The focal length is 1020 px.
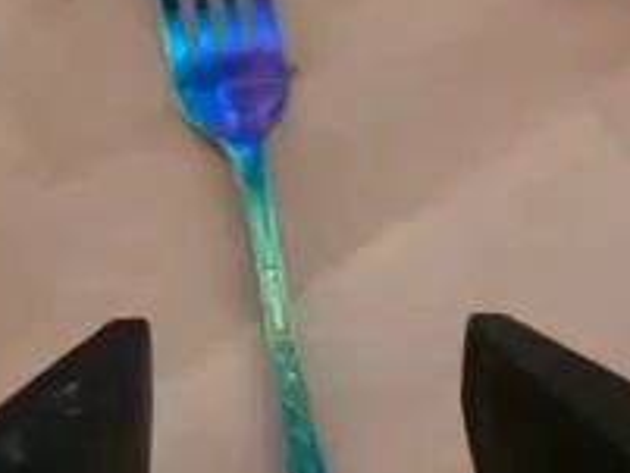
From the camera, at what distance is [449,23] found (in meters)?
0.223

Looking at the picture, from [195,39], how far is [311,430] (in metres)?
0.085

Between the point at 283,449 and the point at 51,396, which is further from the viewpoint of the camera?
the point at 283,449

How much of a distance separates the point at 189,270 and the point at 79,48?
55 millimetres

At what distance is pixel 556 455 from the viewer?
0.273 feet

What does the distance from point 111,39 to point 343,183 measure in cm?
5.9

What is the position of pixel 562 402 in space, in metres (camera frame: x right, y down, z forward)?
(0.019, 0.013, 0.083)

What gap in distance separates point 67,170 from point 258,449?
69mm

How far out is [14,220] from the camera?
0.206 meters

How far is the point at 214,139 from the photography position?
0.689 feet

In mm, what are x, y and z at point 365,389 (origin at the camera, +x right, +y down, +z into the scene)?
(9, 30, 203)

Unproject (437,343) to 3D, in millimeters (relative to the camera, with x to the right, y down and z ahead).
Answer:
(23, 21, 206)

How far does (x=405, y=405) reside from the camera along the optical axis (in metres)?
0.203

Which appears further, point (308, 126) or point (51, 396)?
point (308, 126)

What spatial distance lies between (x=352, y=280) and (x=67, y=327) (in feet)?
0.191

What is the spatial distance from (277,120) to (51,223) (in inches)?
2.03

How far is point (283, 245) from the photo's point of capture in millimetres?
209

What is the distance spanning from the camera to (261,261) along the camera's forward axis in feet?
0.674

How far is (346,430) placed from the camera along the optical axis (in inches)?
7.91

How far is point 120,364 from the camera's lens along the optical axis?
0.090 meters
